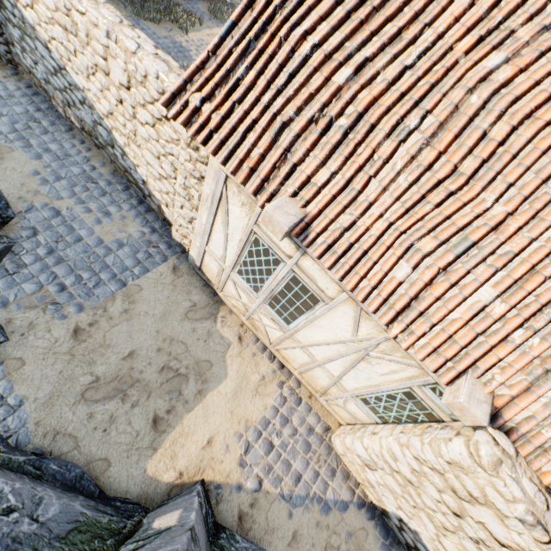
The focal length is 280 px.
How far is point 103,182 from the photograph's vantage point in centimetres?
612

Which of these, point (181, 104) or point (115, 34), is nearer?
point (181, 104)

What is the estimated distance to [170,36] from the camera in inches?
383

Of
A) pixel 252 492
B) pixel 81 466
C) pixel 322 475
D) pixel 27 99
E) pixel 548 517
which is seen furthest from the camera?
pixel 27 99

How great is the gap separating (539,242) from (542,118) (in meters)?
1.28

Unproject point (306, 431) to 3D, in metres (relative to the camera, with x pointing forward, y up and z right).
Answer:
(5.25, -2.98, 0.58)

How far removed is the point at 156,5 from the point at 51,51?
7133 millimetres

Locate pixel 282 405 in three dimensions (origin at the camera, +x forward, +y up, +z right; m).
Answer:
(5.32, -2.50, 0.14)

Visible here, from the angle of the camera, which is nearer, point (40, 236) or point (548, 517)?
point (548, 517)

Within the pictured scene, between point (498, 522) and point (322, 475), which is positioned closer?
point (498, 522)

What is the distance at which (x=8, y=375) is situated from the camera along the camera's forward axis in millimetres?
4066

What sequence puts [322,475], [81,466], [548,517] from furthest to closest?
[322,475]
[81,466]
[548,517]

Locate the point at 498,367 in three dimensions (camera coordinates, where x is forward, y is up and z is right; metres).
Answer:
(3.10, -1.03, 2.51)

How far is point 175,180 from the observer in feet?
16.5

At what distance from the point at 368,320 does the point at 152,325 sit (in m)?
3.84

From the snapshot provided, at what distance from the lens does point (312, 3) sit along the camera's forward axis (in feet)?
10.4

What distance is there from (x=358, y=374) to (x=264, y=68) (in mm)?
4388

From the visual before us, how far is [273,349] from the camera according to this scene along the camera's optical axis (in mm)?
5617

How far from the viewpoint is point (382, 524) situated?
4.99m

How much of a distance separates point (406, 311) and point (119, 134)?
19.8 ft

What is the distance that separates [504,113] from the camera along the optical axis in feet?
9.61

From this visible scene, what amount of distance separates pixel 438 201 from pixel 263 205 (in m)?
2.00

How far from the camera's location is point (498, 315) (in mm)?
3008
